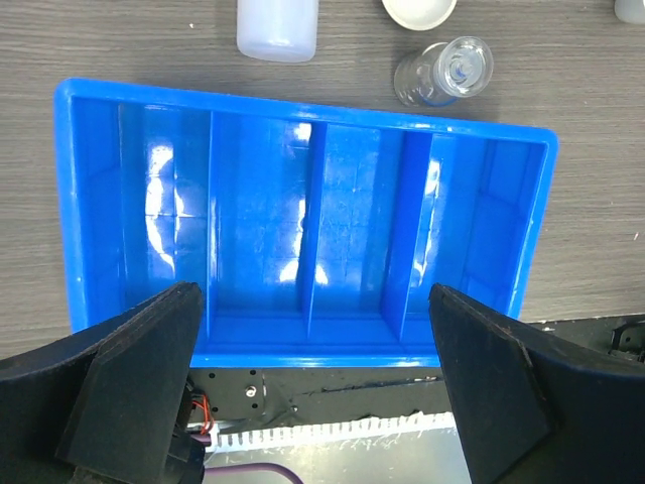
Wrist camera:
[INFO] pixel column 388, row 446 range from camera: 46 cm
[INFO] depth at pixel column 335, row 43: 33 cm
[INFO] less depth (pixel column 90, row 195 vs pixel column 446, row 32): pixel column 90, row 195
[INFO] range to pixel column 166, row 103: 24 cm
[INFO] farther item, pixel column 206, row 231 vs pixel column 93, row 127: pixel column 206, row 231
